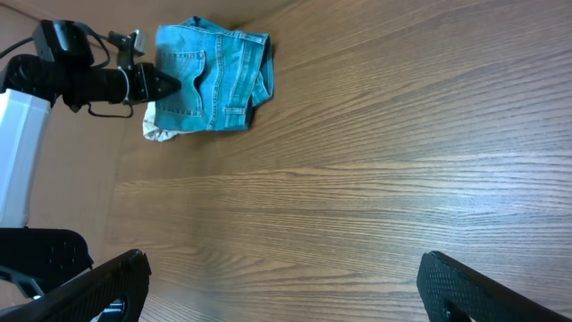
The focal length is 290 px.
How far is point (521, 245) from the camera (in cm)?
32.0
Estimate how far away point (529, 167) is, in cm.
33.2
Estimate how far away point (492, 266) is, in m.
0.332
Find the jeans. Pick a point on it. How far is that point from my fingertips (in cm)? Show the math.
Where the fingertips would meet: at (282, 266), depth ≈ 9.5 cm
Jeans: at (217, 58), depth ≈ 59.6 cm
Forward = object depth - fingertip depth = 59.6 - 9.5 = 50.1 cm
Right of the fingertips ≈ -13.5 cm
Down from the fingertips ≈ -24.2 cm
Distance = √(forward² + right² + down²) = √(50.1² + (-13.5)² + (-24.2)²) = 57.3 cm
